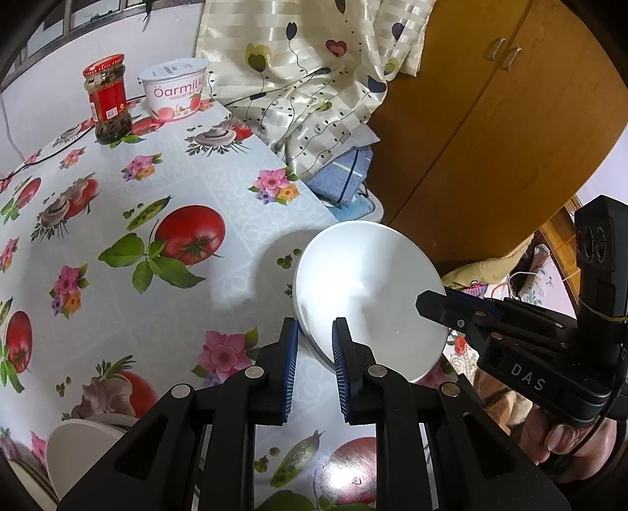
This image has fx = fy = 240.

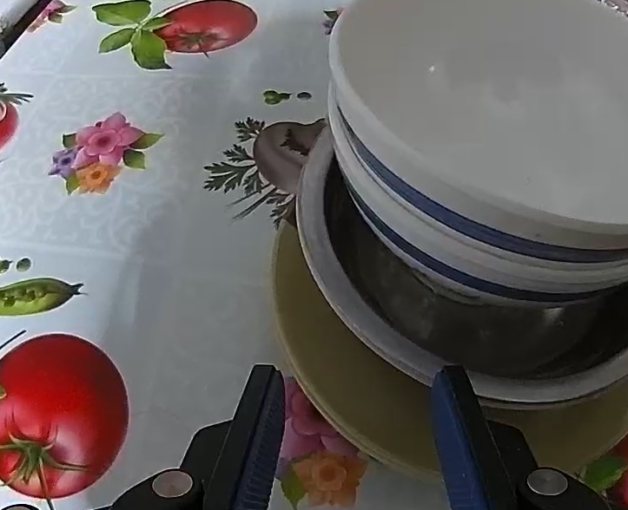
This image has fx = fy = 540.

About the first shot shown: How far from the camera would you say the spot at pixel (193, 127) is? 11.0 inches from the camera.
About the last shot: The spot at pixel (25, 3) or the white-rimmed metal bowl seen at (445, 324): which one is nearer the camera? The closer one is the white-rimmed metal bowl seen at (445, 324).
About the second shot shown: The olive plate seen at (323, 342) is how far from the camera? 6.5 inches from the camera.
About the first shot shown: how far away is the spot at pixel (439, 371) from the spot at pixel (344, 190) It comes to 20.6 inches.
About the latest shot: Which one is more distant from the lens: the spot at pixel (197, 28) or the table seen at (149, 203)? the spot at pixel (197, 28)
